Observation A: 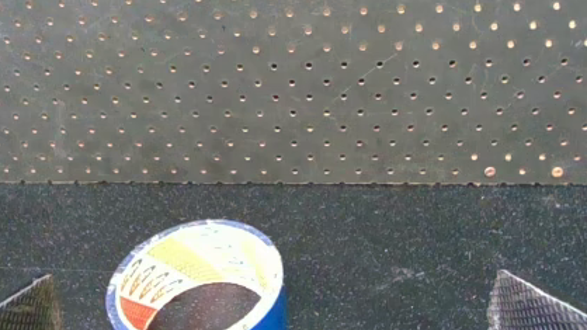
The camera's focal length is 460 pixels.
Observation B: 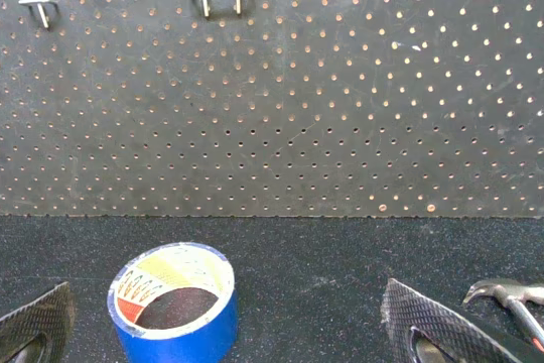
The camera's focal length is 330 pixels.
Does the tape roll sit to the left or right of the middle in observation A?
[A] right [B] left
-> [B]
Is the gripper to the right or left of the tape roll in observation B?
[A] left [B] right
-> [B]
